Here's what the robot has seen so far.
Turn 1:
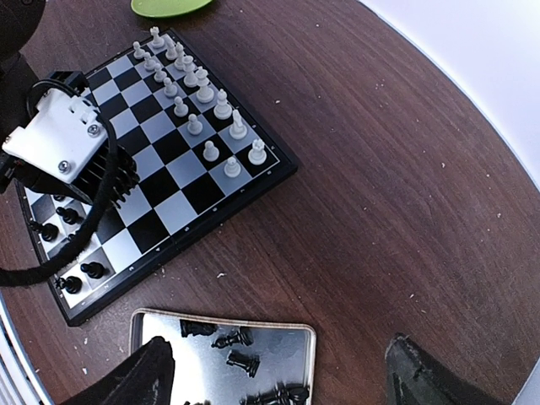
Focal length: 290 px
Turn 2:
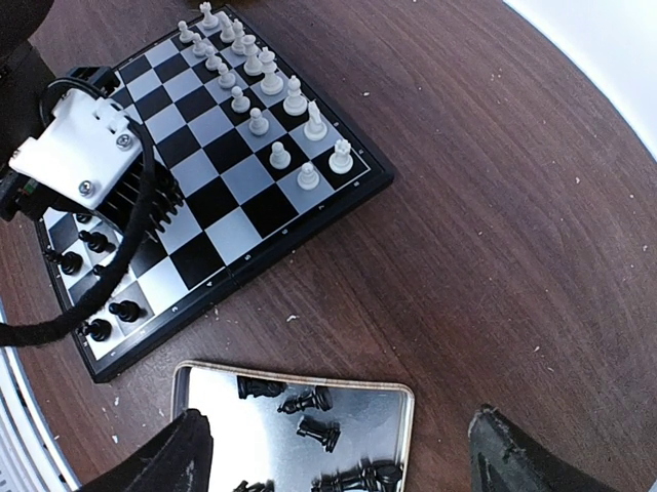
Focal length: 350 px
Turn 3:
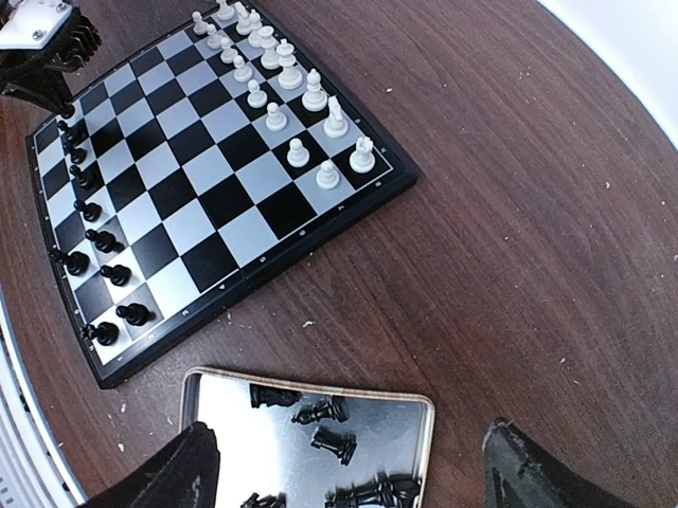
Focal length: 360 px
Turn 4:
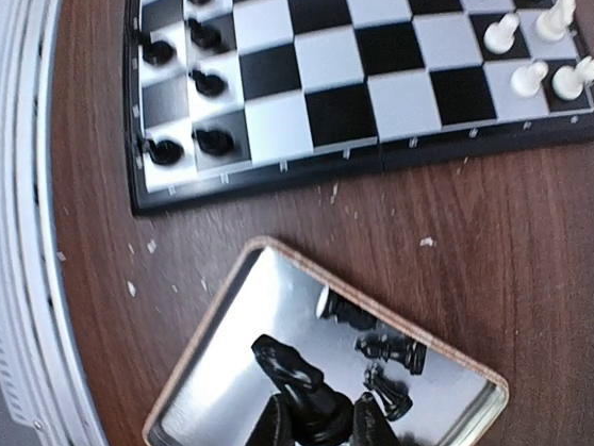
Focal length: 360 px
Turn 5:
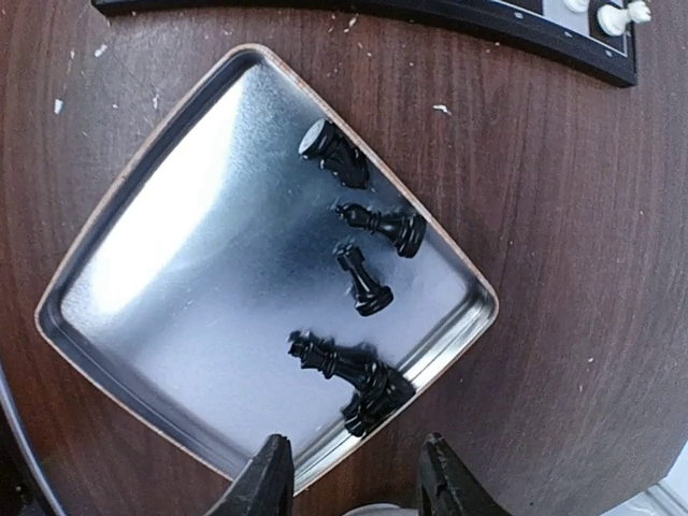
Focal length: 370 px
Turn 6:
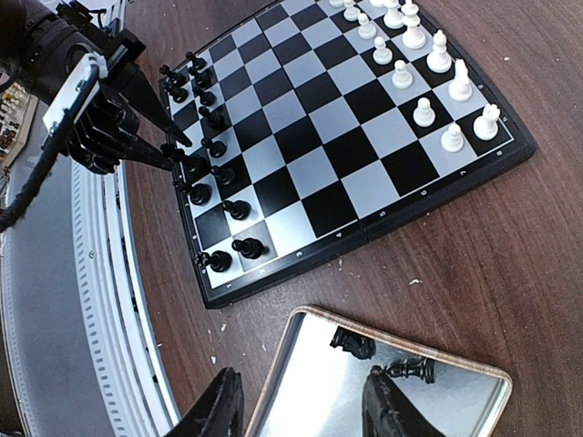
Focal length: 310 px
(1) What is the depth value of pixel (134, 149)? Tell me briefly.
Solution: 20.3 cm or so.
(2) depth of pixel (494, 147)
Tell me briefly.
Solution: Depth: 18.0 cm.
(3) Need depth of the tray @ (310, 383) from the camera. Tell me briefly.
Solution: Maybe 21.0 cm.
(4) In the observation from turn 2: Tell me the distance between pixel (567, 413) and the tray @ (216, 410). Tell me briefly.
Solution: Straight line: 28.2 cm.
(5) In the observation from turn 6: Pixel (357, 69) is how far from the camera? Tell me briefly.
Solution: Somewhere near 23.1 cm.
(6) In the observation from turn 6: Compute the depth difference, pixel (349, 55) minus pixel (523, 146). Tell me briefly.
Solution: 6.4 cm more distance.
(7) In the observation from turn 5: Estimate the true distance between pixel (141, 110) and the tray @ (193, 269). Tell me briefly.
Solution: Roughly 7.4 cm in a straight line.
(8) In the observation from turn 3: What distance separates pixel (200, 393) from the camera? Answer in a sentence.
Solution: I'd say 22.3 cm.
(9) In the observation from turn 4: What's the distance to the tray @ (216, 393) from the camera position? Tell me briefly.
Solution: Maybe 20.2 cm.
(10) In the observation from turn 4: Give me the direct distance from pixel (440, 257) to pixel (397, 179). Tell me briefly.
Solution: ~4.7 cm
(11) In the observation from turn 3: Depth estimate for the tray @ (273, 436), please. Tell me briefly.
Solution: 21.8 cm, roughly.
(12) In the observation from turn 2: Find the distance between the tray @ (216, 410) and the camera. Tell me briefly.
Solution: 22.1 cm.
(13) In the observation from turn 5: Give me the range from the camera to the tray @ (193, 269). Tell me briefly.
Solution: Maybe 15.1 cm.
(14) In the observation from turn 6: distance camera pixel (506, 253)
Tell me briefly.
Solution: Maybe 17.9 cm.
